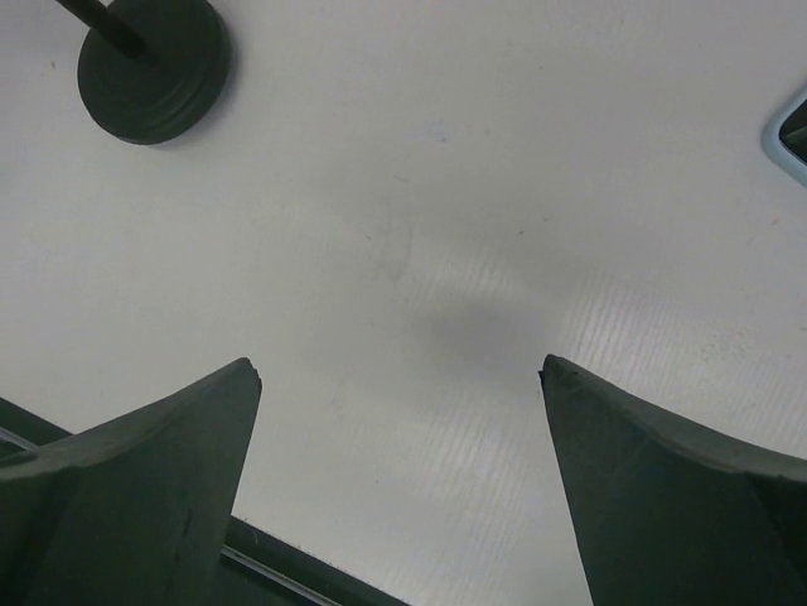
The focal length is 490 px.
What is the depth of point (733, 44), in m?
0.272
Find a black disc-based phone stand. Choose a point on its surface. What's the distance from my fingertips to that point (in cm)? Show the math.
Where the fingertips would meet: at (400, 367), depth ≈ 14.9 cm
Black disc-based phone stand: at (155, 56), depth ≈ 33.0 cm
Ahead = object depth − fingertip depth = 33.0 − 14.9 = 18.1 cm
Right of the fingertips ≈ -16.8 cm
Down from the fingertips ≈ -18.9 cm
Distance = √(ahead² + right² + down²) = √(18.1² + (-16.8)² + (-18.9)²) = 31.1 cm
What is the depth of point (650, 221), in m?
0.285
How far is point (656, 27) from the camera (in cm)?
28.0
